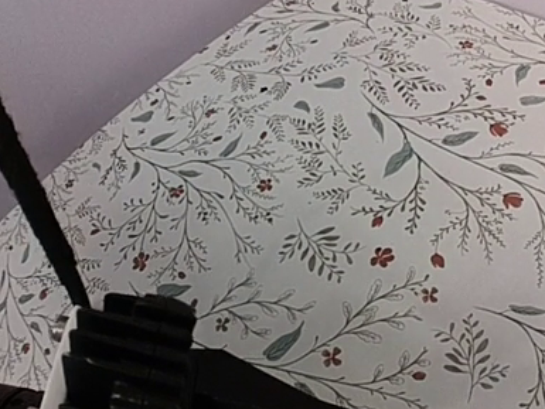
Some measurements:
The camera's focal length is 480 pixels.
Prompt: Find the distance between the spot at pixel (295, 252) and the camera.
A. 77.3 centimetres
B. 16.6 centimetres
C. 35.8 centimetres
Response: C. 35.8 centimetres

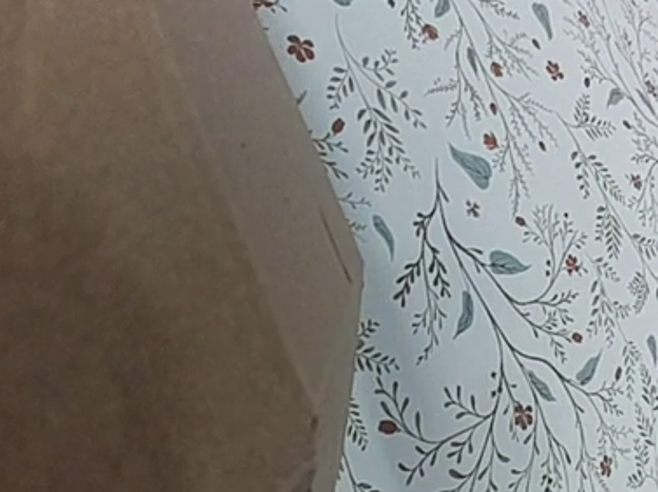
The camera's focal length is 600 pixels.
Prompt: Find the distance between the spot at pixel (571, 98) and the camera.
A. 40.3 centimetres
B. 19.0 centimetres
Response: A. 40.3 centimetres

